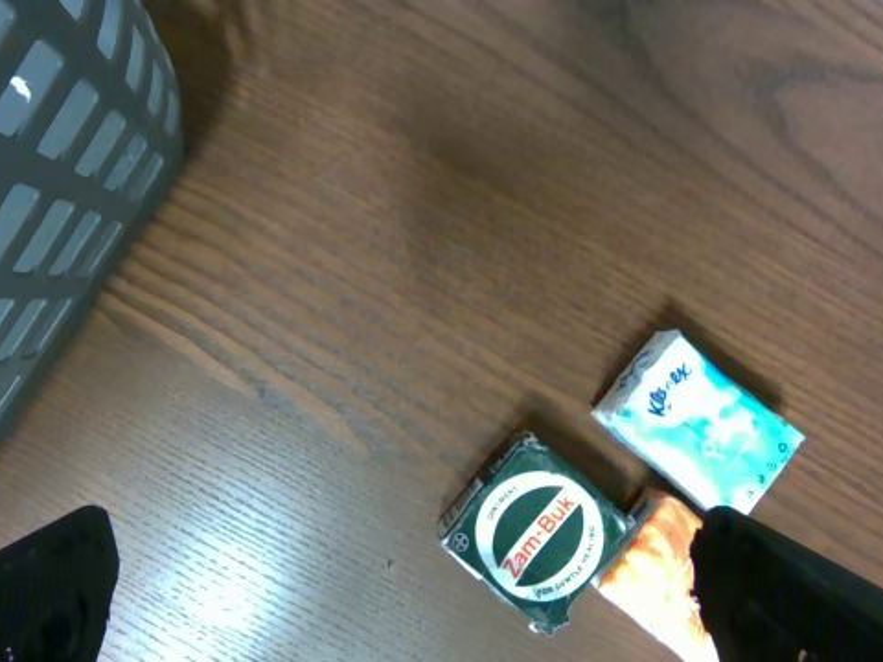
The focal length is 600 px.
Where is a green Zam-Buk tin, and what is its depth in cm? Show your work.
Position in the image: (532, 526)
Endpoints: (477, 479), (590, 581)
Apparent size = sqrt((590 - 477)^2 + (581 - 479)^2) = 152 px
Real size ≈ 6.5 cm
Depth = focal length * real size / apparent size = 600 * 6.5 / 152 = 25.7 cm
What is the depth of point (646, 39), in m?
0.293
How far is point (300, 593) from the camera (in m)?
0.283
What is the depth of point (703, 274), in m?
0.291
